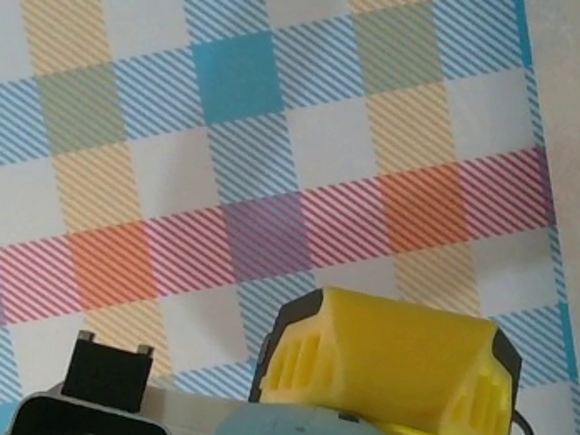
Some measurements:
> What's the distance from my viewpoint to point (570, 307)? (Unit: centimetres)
I'd say 66.0 centimeters.
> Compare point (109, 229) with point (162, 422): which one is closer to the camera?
Closer: point (162, 422)
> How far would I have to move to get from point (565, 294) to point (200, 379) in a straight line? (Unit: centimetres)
Estimated: 41.8 centimeters.
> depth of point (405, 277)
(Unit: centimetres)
72.4 centimeters.
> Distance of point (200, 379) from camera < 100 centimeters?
yes
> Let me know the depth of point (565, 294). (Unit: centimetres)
Maybe 72.6 centimeters.
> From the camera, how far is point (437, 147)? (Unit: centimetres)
Its depth is about 72.9 centimeters.
